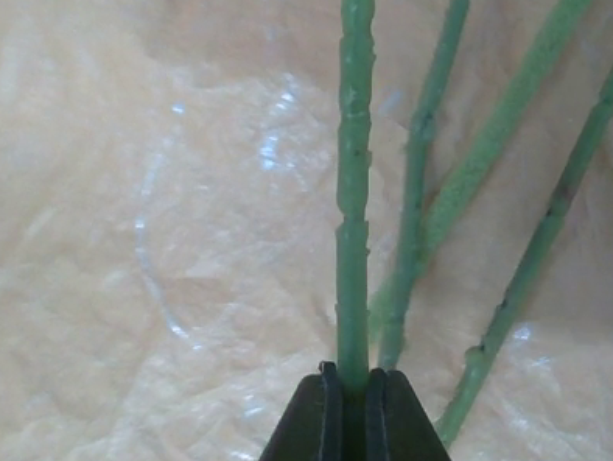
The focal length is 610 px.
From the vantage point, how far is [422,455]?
6.6 cm

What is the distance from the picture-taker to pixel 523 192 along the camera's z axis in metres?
0.138

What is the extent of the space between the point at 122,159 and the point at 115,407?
6.9 cm

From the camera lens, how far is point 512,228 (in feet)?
0.455

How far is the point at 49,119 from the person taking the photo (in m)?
0.175

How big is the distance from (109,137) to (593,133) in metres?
0.125

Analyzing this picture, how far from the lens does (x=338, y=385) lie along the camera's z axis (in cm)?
8.8

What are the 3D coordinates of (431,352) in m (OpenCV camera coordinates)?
(0.030, 0.029, 0.145)

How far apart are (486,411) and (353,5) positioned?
0.102 meters

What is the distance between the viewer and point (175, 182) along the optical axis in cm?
16.7

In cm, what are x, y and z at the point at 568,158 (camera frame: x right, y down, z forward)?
(5.9, -1.6, 13.4)

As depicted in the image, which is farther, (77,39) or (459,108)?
(77,39)

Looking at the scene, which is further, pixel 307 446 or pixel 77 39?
pixel 77 39

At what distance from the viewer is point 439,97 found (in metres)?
0.142

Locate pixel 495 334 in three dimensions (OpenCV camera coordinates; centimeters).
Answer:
(4.4, 2.4, 14.0)

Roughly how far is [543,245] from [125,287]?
0.112 metres

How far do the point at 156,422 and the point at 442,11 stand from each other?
131 mm

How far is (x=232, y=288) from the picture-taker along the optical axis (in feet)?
0.538

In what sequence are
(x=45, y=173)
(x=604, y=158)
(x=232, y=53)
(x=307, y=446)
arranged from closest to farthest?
(x=307, y=446), (x=604, y=158), (x=232, y=53), (x=45, y=173)

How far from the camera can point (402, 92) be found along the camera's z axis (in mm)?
144

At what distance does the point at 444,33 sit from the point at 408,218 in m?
0.045

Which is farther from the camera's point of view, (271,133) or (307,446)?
(271,133)

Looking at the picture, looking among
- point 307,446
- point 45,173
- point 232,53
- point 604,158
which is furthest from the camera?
point 45,173
